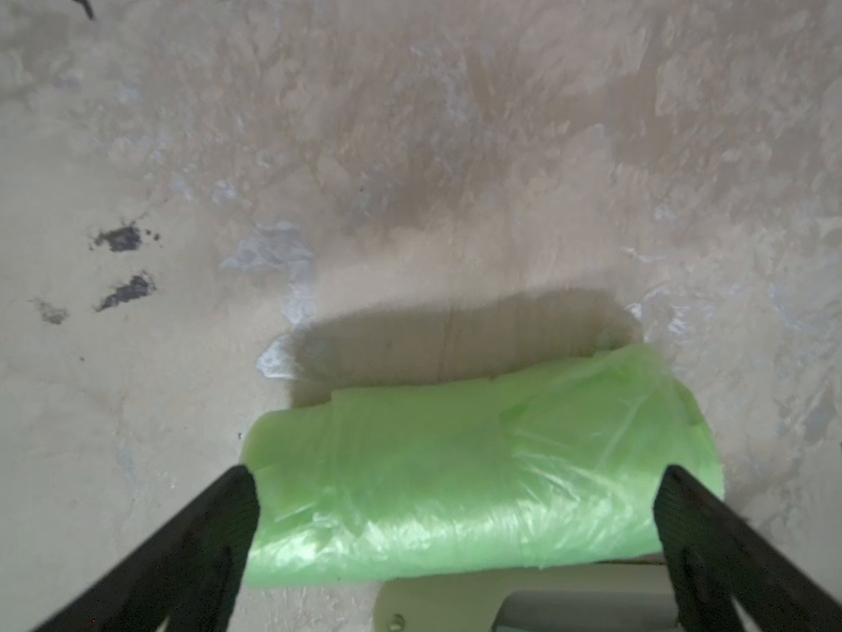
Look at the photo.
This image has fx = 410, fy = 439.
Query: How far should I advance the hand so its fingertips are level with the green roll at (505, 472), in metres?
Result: About 0.023 m.
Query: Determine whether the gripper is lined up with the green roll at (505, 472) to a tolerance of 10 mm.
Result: No.
